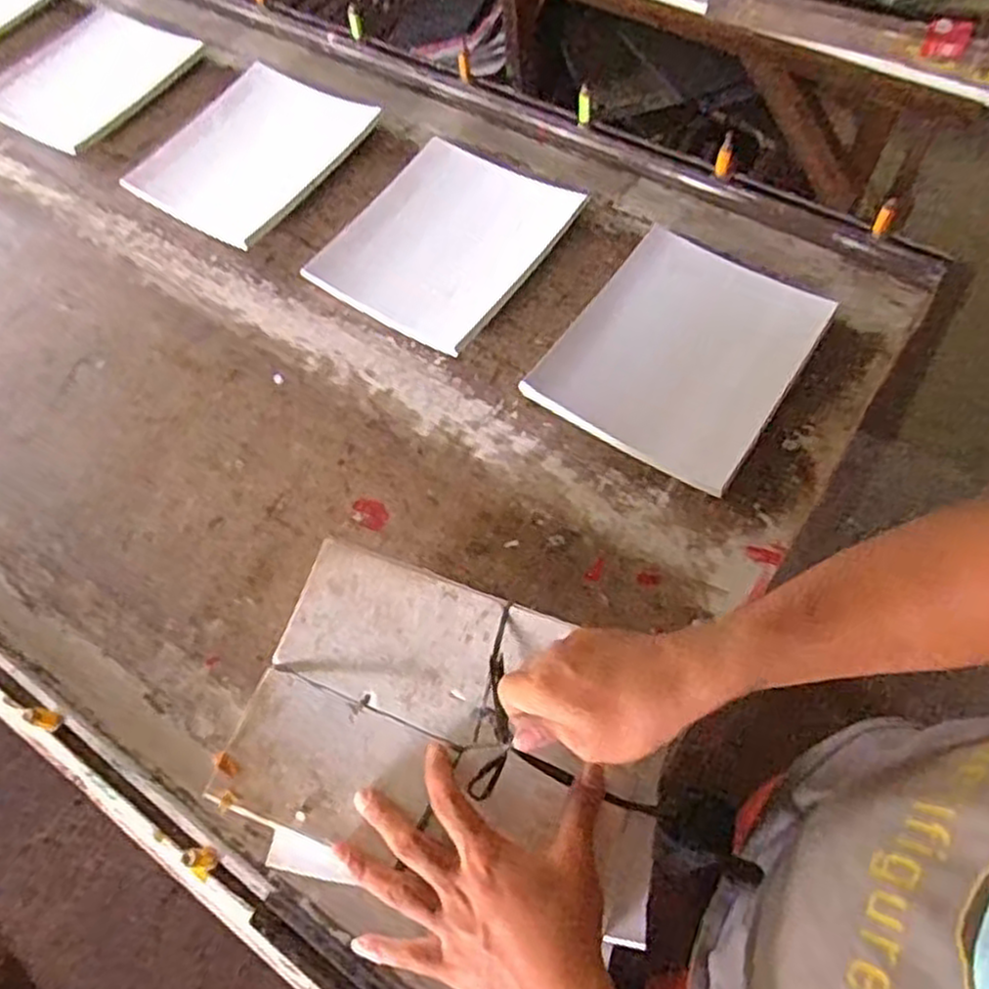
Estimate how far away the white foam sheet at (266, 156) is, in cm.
101.1
